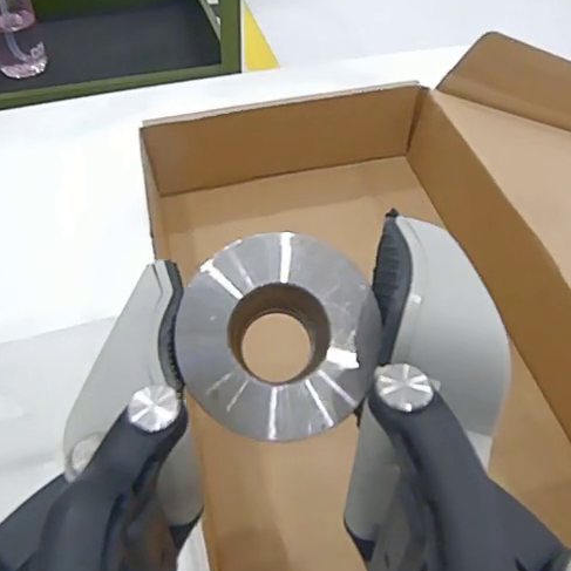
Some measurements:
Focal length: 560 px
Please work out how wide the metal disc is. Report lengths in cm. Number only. 3.8
